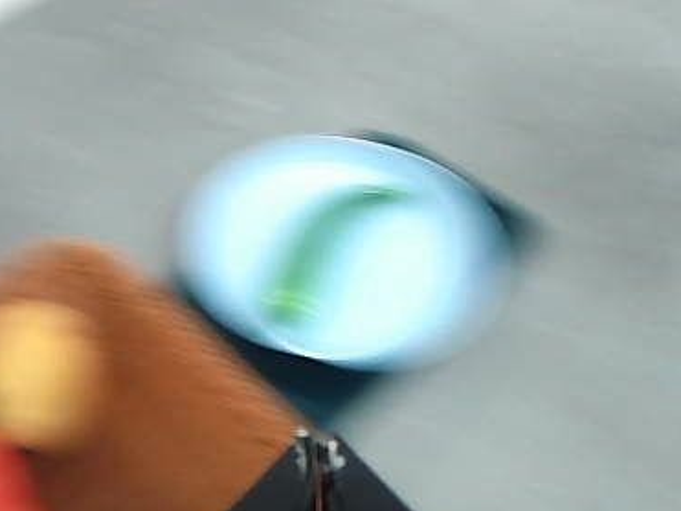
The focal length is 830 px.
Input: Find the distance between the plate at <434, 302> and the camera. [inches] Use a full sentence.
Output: In camera coordinates, the plate at <434, 302> has a depth of 22.9 inches.
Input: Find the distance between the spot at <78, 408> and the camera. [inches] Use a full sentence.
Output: In camera coordinates, the spot at <78, 408> has a depth of 18.9 inches.
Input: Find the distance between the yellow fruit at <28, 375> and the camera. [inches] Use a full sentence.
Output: In camera coordinates, the yellow fruit at <28, 375> has a depth of 18.3 inches.
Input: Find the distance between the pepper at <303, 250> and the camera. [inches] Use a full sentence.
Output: In camera coordinates, the pepper at <303, 250> has a depth of 24.1 inches.
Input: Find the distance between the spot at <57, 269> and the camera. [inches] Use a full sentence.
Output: In camera coordinates, the spot at <57, 269> has a depth of 20.9 inches.
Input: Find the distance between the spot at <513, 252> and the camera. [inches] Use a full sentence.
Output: In camera coordinates, the spot at <513, 252> has a depth of 24.2 inches.
